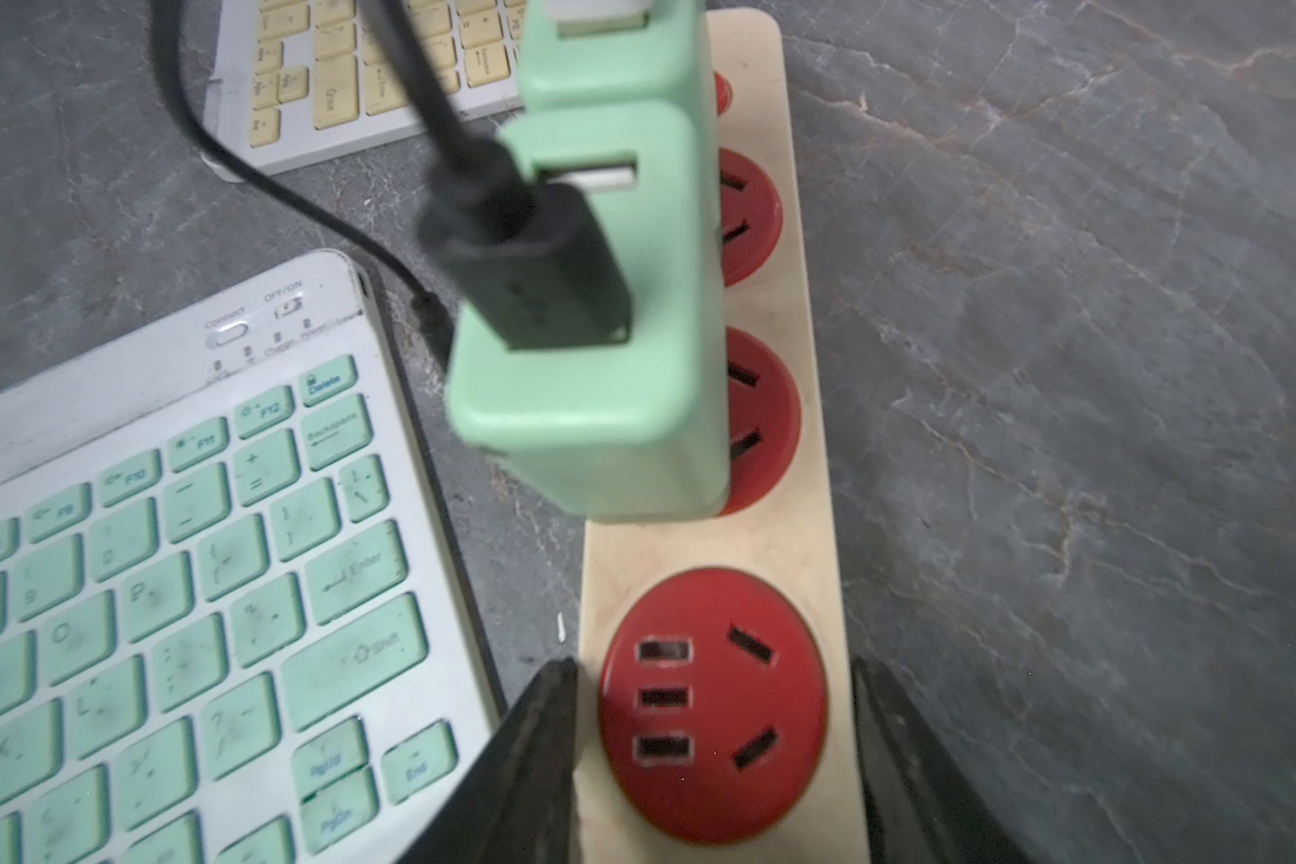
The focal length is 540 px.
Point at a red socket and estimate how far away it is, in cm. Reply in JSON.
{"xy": [714, 703], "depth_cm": 8.5}
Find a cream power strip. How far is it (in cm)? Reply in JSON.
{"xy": [785, 554], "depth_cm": 9.5}
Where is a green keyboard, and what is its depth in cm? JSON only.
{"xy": [171, 571], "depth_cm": 12.4}
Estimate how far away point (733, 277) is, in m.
0.115
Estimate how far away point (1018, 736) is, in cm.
10.7
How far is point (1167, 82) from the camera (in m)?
0.168
